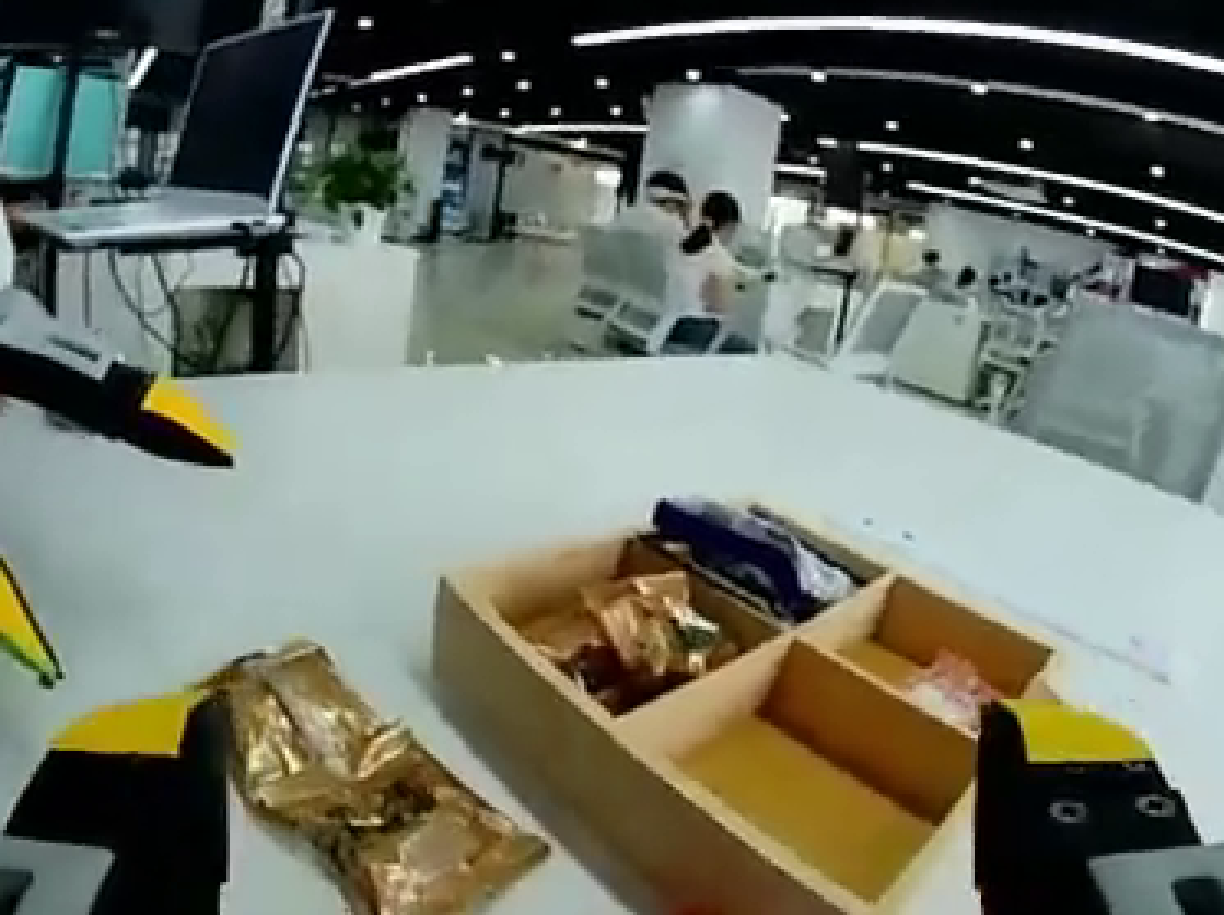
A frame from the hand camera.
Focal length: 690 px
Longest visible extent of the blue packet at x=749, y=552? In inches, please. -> 3.4 inches
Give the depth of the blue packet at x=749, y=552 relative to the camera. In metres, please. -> 0.299 metres
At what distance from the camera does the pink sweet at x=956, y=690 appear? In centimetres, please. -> 25.1 centimetres
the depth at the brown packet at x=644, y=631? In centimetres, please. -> 25.9 centimetres
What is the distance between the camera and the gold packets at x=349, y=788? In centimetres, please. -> 18.5 centimetres
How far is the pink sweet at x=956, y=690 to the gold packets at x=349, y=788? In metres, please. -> 0.243 metres
